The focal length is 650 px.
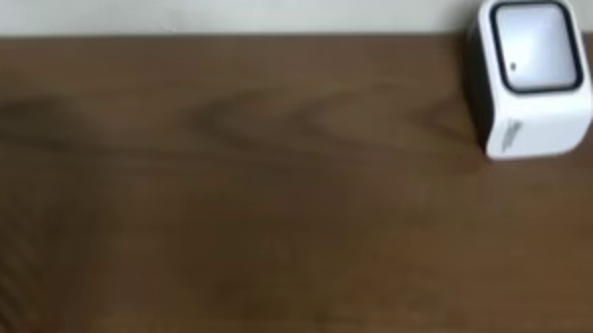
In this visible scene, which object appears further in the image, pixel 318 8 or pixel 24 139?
pixel 318 8

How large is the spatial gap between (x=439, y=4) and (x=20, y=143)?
38.7cm

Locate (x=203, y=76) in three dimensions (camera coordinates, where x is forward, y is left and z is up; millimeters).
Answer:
(584, 84, 82)

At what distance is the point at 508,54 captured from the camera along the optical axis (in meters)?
0.519

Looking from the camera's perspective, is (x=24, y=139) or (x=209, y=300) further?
(x=24, y=139)

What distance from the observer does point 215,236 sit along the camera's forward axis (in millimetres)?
503

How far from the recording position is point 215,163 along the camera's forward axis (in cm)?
53.7

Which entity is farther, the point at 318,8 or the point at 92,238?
the point at 318,8

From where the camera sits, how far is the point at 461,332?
47.3 cm

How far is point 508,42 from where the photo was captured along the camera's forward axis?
1.708 ft

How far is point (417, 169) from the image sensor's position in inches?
21.46

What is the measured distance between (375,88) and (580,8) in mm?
214

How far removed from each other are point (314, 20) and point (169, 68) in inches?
5.50

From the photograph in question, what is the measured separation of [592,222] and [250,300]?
0.287 m

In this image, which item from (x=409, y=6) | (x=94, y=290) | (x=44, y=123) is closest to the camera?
(x=94, y=290)

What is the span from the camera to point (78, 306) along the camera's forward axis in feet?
1.539

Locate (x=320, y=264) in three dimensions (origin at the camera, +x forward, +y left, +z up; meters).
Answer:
(0.496, -0.019, -0.075)

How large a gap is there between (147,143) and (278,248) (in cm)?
14.5

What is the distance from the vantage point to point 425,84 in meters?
0.594

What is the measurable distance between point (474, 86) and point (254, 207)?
0.728 ft

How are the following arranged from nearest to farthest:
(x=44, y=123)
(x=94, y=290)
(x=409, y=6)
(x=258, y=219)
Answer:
(x=94, y=290)
(x=258, y=219)
(x=44, y=123)
(x=409, y=6)

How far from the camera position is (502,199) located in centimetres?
53.4

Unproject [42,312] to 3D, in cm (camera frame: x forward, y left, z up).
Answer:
(46.6, 18.2, -10.5)
